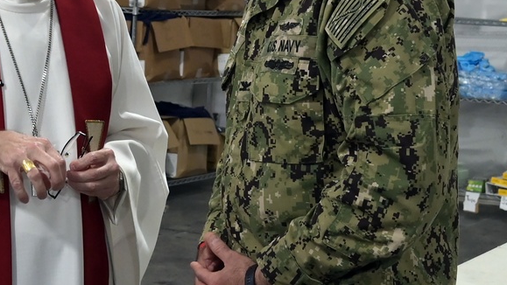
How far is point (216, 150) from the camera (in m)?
6.56
